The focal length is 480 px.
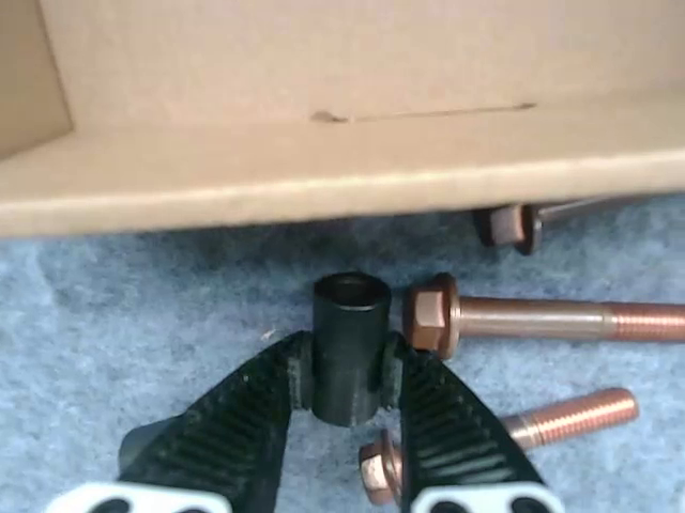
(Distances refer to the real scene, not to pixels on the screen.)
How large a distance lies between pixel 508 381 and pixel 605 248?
0.043 meters

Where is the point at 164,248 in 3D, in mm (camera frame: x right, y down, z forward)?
(-46, -2, 117)

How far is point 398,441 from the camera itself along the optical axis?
140 mm

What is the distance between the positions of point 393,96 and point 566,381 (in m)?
0.088

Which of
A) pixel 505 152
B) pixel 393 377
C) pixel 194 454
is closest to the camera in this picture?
pixel 505 152

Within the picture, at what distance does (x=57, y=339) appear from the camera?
12.7cm

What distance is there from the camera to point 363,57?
97 millimetres

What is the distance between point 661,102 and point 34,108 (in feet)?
0.378

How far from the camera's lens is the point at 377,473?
13.4cm

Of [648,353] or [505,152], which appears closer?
[505,152]

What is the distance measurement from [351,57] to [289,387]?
0.073 meters

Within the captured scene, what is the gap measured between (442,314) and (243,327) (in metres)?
0.052

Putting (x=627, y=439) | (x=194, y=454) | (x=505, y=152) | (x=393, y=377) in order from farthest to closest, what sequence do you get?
(x=627, y=439) > (x=393, y=377) > (x=194, y=454) > (x=505, y=152)

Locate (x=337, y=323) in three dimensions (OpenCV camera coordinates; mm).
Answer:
(-4, 14, 104)

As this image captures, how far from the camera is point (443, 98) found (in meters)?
0.100

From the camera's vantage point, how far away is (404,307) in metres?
0.119

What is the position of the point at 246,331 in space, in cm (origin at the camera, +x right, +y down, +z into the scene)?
(-2.8, 2.0, 12.6)

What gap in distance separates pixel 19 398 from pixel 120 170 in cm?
10.3

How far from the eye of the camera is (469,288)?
0.391 ft

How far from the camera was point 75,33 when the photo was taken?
96 mm

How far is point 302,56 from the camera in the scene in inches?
3.83

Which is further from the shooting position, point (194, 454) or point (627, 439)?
point (627, 439)

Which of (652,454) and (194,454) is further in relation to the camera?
(652,454)
